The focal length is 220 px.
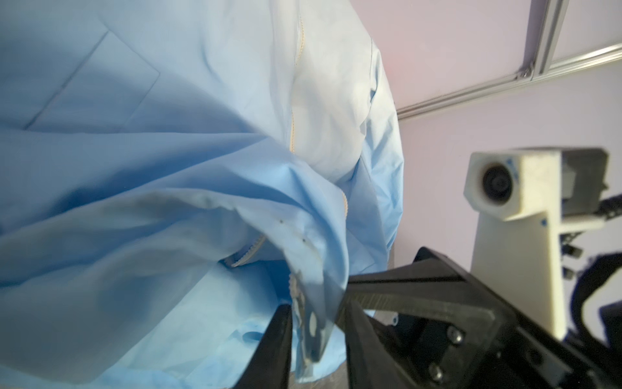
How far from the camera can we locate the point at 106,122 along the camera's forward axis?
0.141 meters

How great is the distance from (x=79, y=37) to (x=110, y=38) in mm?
13

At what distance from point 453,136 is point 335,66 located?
60.7 centimetres

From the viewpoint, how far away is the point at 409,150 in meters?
0.777

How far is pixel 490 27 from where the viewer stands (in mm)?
525

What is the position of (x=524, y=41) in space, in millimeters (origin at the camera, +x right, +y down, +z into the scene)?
(524, -353, 546)

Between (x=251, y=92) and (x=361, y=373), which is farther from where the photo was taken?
(x=251, y=92)

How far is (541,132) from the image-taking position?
58.5 centimetres

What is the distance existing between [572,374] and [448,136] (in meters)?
0.758

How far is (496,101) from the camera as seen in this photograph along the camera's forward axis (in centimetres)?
66.0

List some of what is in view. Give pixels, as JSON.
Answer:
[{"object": "hem", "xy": [311, 303]}]

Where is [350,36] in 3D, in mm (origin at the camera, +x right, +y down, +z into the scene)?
(46, -187, 281)

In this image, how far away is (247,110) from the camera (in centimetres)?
19.7

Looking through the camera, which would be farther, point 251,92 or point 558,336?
point 251,92

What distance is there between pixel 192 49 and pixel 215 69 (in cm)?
1.8

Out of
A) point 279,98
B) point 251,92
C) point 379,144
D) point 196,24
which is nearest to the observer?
point 196,24

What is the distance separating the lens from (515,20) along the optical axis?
0.506 m

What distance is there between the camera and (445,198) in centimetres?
67.9
